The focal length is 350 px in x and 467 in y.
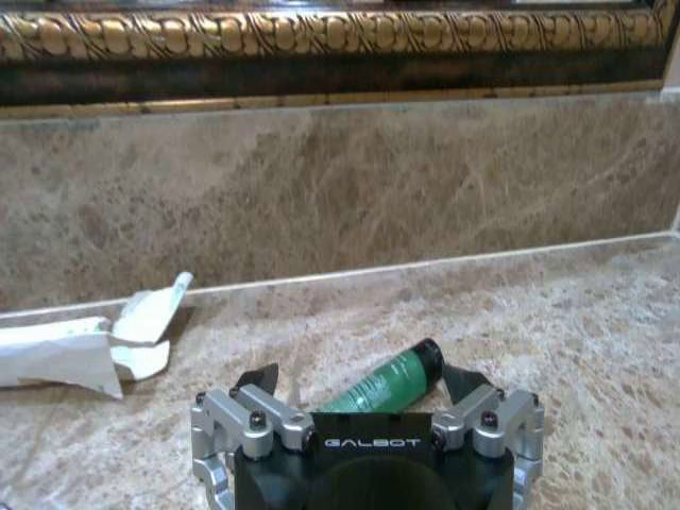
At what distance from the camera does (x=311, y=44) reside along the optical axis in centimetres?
26.5

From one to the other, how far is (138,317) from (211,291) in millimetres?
78

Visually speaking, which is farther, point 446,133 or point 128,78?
point 446,133

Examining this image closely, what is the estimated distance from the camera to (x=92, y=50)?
242 mm

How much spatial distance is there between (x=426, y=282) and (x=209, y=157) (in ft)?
0.707

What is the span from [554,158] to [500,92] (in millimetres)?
86

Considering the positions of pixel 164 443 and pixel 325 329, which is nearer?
pixel 164 443

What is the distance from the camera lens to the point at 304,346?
0.276 metres

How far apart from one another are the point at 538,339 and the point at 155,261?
13.09 inches

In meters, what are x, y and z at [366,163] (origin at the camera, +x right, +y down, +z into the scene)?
(0.022, -0.068, 0.318)

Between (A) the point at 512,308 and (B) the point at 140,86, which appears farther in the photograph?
(A) the point at 512,308

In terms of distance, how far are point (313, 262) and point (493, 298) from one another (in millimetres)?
171

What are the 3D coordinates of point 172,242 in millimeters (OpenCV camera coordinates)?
(-151, -13, 309)

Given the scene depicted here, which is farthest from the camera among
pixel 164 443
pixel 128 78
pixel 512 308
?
pixel 512 308

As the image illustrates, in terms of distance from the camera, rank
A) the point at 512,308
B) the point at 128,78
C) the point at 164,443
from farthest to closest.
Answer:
the point at 512,308 > the point at 128,78 > the point at 164,443

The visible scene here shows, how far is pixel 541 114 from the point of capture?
332 millimetres

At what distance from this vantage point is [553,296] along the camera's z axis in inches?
12.64

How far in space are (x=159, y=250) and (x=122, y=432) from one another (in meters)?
0.129

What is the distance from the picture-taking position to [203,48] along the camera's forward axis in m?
0.254

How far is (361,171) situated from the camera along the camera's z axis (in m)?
0.320

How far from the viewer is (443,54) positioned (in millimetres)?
289

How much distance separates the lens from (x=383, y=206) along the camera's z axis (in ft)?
1.099

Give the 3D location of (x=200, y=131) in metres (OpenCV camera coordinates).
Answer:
(-0.116, -0.080, 0.283)
